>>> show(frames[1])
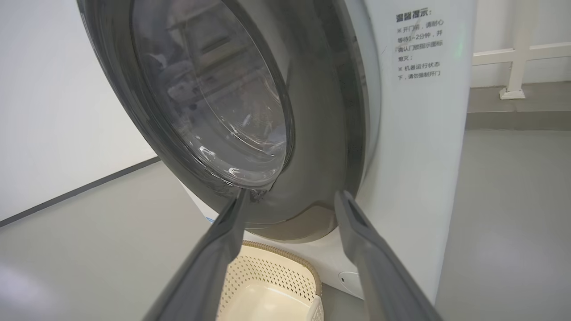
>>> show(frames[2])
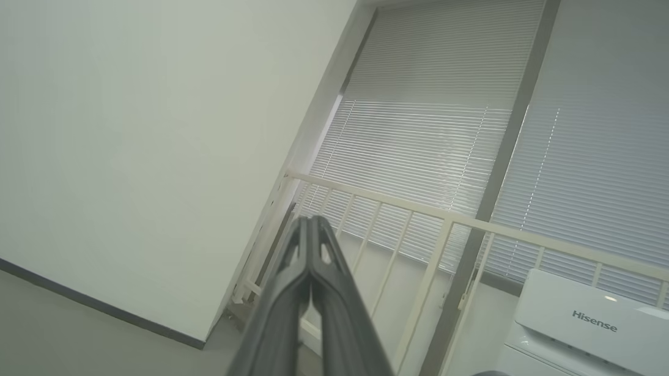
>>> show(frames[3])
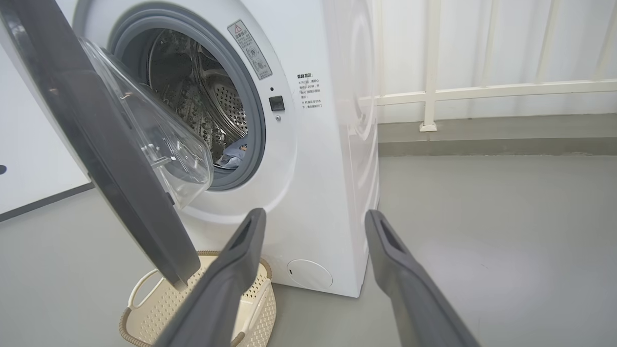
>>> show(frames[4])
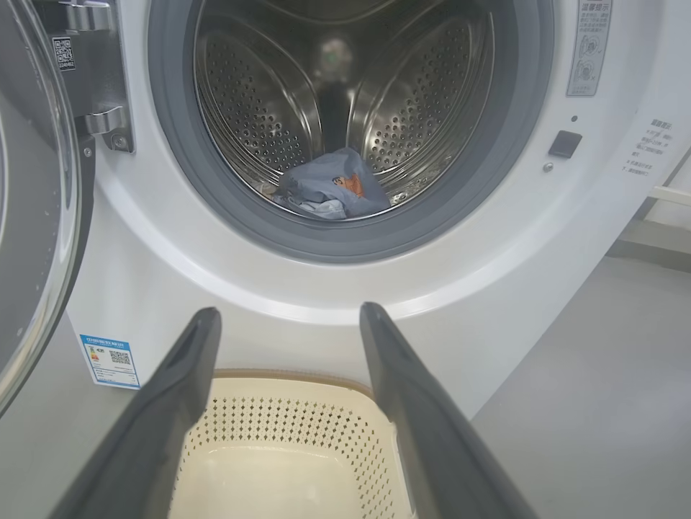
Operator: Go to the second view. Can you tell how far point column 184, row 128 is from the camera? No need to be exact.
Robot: By my estimate, point column 184, row 128 is 49 inches from the camera.
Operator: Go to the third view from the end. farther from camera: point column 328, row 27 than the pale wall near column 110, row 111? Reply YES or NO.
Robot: YES
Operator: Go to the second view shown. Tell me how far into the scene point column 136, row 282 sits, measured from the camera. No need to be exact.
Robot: The image puts point column 136, row 282 at a depth of 48 inches.
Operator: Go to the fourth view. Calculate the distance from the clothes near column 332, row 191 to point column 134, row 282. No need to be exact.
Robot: Point column 134, row 282 lies at a distance from the clothes near column 332, row 191 of about 10 inches.
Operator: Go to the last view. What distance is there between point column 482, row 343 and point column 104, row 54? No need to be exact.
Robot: A straight line from point column 482, row 343 to point column 104, row 54 would be 19 inches long.
